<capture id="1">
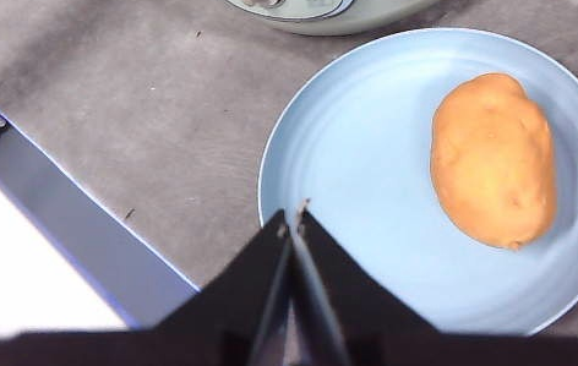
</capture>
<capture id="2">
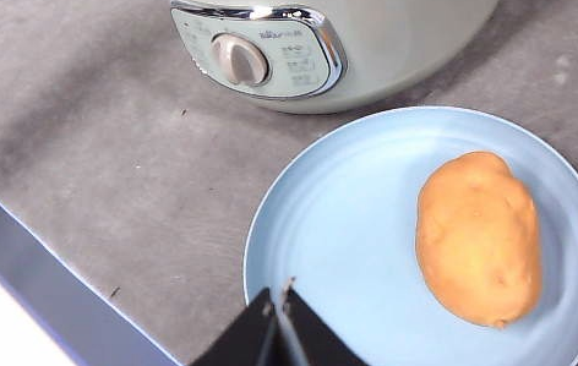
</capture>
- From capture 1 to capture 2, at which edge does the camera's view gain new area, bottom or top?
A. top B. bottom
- A
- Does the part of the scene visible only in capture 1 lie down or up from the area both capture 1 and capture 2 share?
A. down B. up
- A
